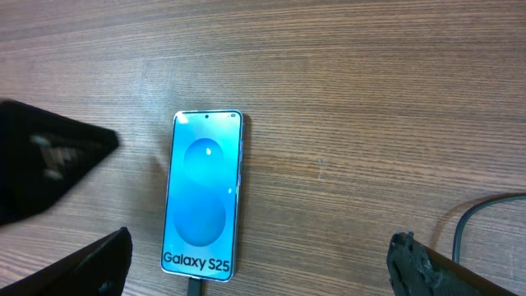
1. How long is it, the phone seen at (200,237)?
About 5.7 inches
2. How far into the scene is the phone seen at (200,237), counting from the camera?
About 9.0 inches
